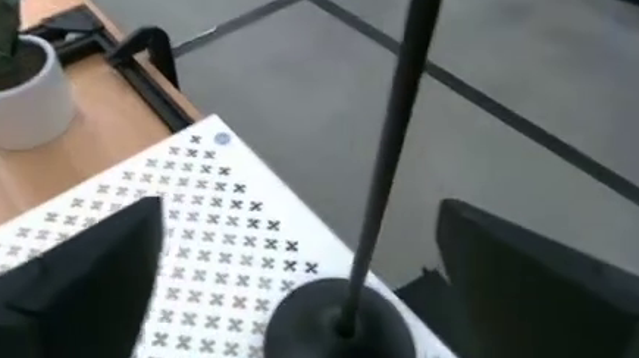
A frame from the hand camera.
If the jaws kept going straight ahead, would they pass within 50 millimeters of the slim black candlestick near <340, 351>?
No.
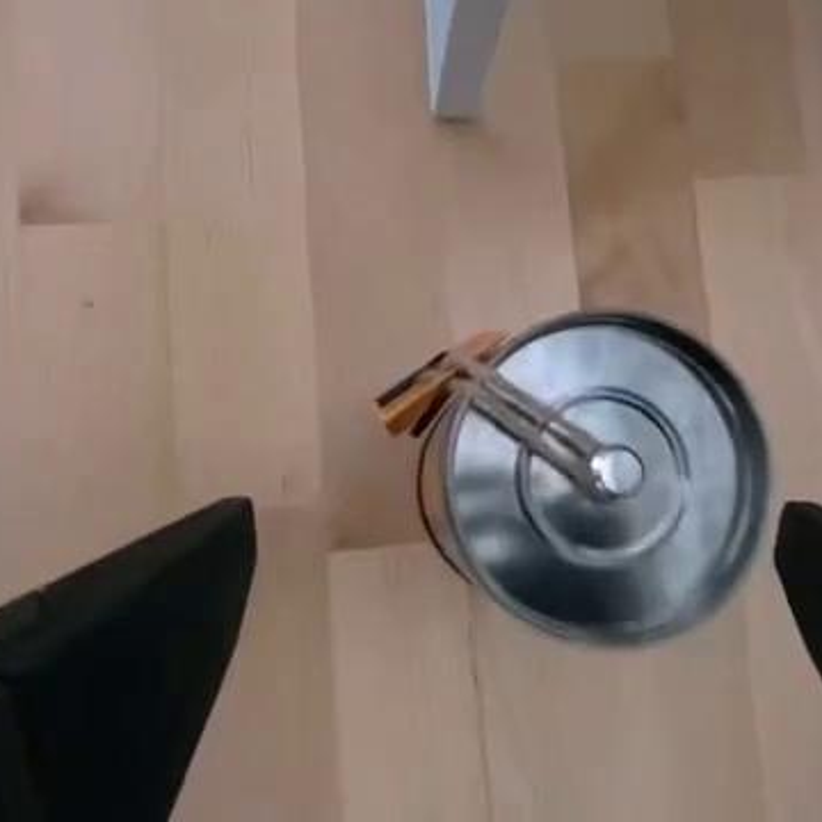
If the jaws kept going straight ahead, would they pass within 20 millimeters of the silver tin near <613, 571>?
No.
